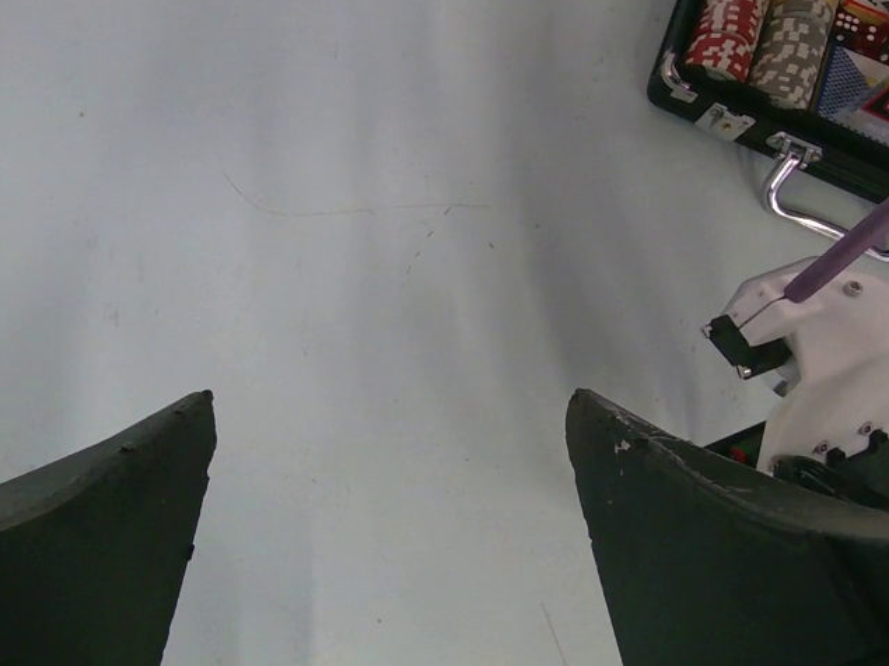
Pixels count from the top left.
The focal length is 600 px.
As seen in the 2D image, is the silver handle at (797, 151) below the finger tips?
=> No.
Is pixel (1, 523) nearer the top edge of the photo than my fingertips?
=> No.
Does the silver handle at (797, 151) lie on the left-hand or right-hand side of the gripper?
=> Right, no doubt.
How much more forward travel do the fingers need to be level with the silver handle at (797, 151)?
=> Around 24cm to go.
